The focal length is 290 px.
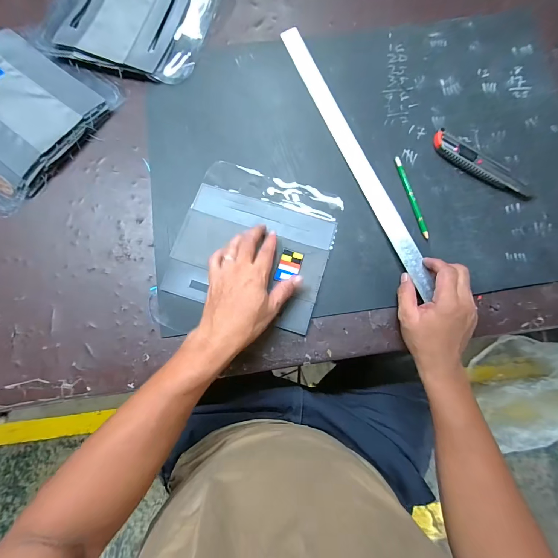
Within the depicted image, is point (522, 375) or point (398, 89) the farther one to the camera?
point (522, 375)

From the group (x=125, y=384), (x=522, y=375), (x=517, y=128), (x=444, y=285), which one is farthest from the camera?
(x=522, y=375)

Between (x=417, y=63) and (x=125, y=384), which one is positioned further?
(x=417, y=63)

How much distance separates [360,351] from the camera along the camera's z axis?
1.358 feet

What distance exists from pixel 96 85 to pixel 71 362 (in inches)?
17.34

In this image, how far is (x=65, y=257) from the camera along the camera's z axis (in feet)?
1.435

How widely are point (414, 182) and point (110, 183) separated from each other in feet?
1.554

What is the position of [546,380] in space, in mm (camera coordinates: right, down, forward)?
(958, 363, 1051)

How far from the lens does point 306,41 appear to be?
1.659ft

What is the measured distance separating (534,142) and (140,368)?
705 millimetres

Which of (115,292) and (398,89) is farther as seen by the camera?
(398,89)

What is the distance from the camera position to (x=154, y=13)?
19.39 inches

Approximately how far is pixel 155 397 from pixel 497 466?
1.269ft

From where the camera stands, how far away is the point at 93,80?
0.484 meters

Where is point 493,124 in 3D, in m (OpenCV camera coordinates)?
(0.351, -0.253, 0.480)

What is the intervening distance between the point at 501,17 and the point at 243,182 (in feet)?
1.823

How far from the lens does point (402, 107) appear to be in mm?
485

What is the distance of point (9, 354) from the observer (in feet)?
1.349

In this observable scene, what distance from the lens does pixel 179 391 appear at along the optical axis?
31.4 centimetres

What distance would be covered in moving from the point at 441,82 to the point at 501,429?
3.860ft

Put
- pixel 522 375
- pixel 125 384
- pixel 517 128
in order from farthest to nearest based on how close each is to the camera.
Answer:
pixel 522 375
pixel 517 128
pixel 125 384

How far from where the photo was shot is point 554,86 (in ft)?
1.621

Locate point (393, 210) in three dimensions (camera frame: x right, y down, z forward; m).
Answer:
(0.171, -0.102, 0.440)
